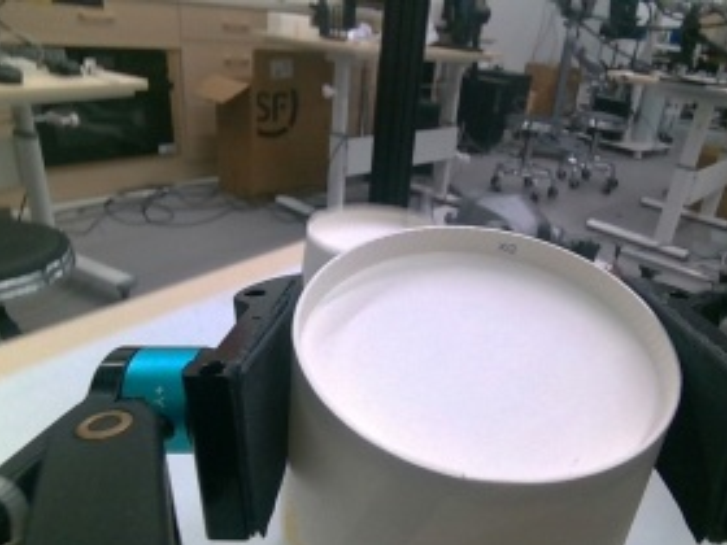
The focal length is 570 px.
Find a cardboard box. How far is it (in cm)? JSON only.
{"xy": [273, 107], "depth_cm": 245.9}
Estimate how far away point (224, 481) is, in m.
0.078
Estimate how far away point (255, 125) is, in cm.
244.4
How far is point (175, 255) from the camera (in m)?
2.049
